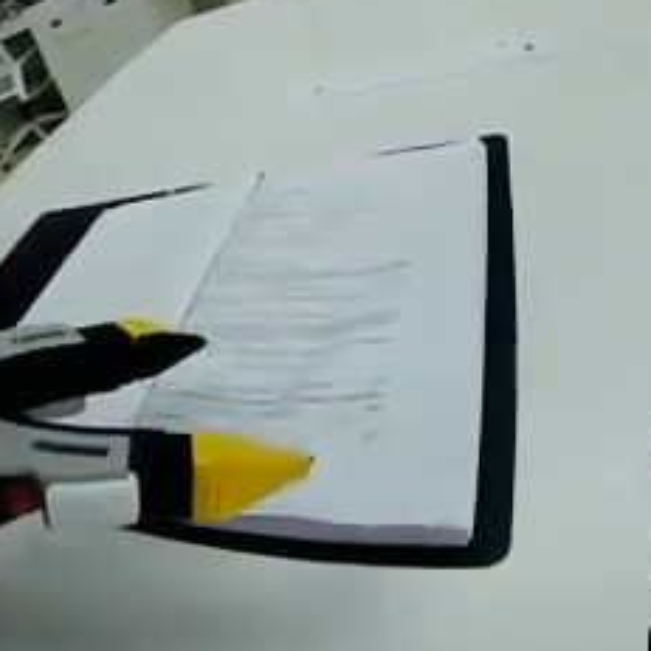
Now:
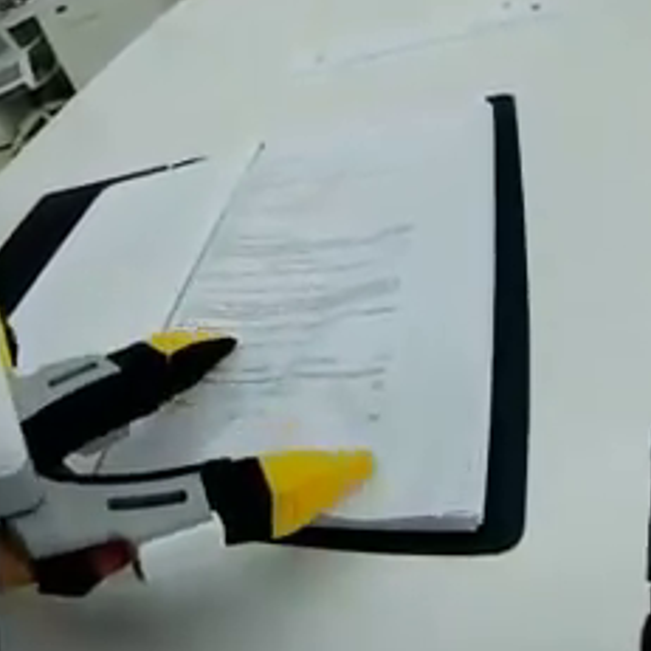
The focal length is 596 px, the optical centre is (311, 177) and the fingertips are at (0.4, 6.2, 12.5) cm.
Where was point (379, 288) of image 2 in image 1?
[377, 320]
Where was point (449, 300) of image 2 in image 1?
[443, 330]
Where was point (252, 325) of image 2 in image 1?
[253, 348]
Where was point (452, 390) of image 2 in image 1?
[445, 414]
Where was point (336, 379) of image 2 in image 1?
[335, 402]
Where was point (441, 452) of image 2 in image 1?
[433, 471]
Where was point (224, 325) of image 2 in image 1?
[221, 342]
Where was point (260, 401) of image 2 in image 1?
[259, 421]
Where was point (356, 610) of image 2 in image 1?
[354, 617]
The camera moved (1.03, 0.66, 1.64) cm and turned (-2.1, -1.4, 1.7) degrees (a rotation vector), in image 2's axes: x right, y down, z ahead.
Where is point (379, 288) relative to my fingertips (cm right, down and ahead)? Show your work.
In image 1: (377, 320)
Lens distortion: small
Corrected for the turn = (377, 320) rotated by (2.1, 1.4, -1.7) degrees = (395, 295)
Parallax in x = 395 - 379 = 16 px
Pixels from centre = 395 - 311 = 84 px
Depth = (focal length * move right - pixels from centre * move ahead) / parallax = (596 * 1.03 - 84 * 1.64) / 16 = (613.88 - 137.76) / 16 = 476.12 / 16 = 29.8 cm
Right of the camera = (x - centre x) * depth / focal length = (379 - 311) * 29.8 / 596 = 3.4 cm
Down from the camera = (y - centre y) * depth / focal length = (288 - 177) * 29.8 / 596 = 5.6 cm
Offset = (right, down, depth) - fingertips = (3.4, 5.6, 29.8) - (0.4, 6.2, 12.5) = (3.0, -0.6, 17.3) cm
Between the fingers? no
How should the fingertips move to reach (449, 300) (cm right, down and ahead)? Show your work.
In image 1: (443, 330)
Lens distortion: too large to triangulate
Depth by eye ≈ 27.0 cm
Right of the camera ≈ 6.5 cm
Down from the camera ≈ 5.8 cm
Offset = (right, down, depth) - fingertips = (6.5, 5.8, 27.0) - (0.4, 6.2, 12.5) = (6.1, -0.4, 14.5) cm
Between the fingers? no
